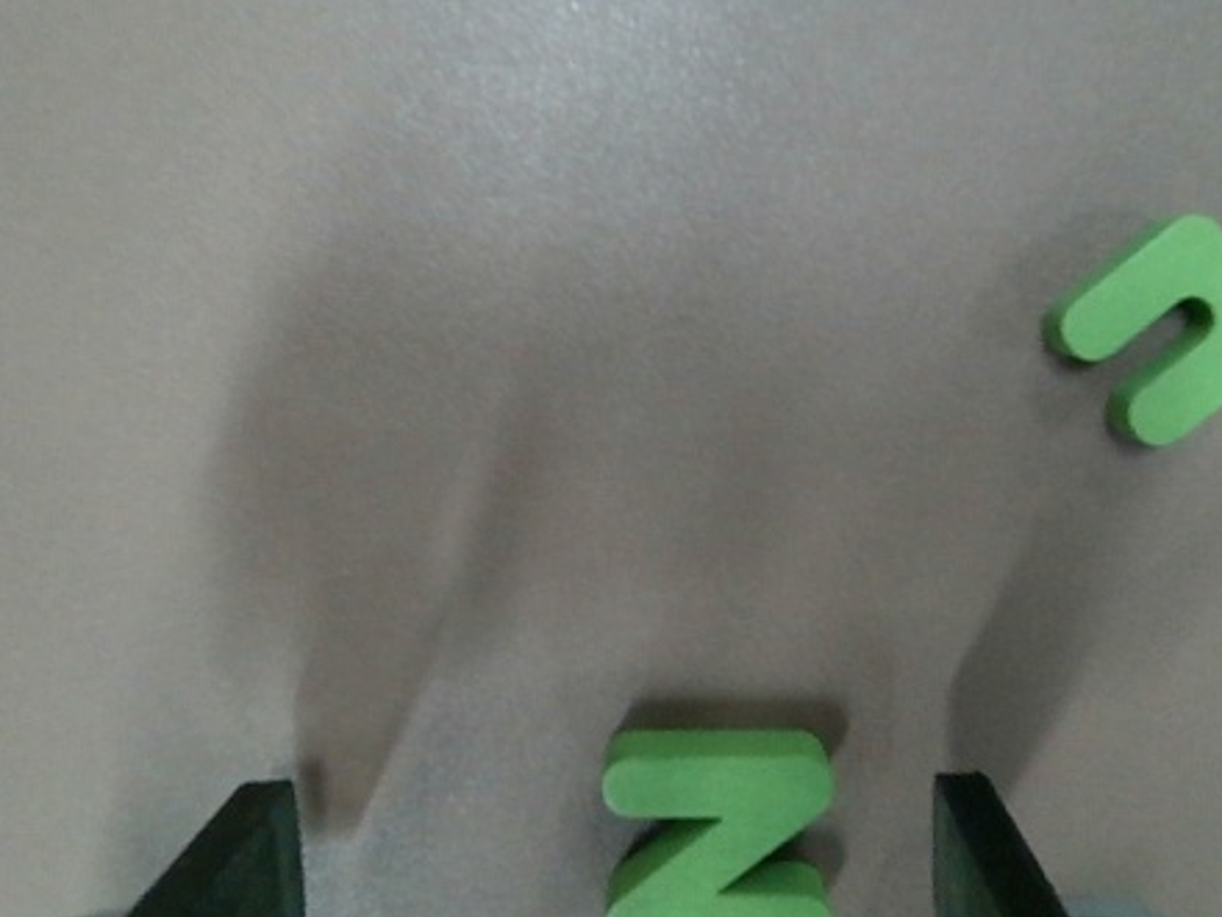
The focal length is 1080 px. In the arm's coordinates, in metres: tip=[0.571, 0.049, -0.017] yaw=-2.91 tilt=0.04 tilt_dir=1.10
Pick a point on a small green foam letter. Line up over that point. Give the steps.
Small green foam letter: at (704, 890)
Spot straight below the gripper: (618, 793)
Error right in the image: about 0.013 m
Error up in the image: about -0.005 m
Image right, in the arm's axes = (cos(yaw), sin(yaw)) = (cos(-2.91), sin(-2.91)) = (-0.973, -0.230)
Image up, in the arm's axes = (-sin(yaw), cos(yaw)) = (0.230, -0.973)
Move = error right * image right + error up * image up = 0.013 * (-0.973, -0.230) + (-0.005) * (0.230, -0.973) = (-0.014, 0.002) m
Goal = tip + move = (0.571, 0.049) + (-0.014, 0.002) = (0.557, 0.051) m
Distance to move = sqrt((-0.014)^2 + 0.002^2) = 0.014 m
Lined up to begin with (within 0.02 m)? 0.014 < 0.02, so yes
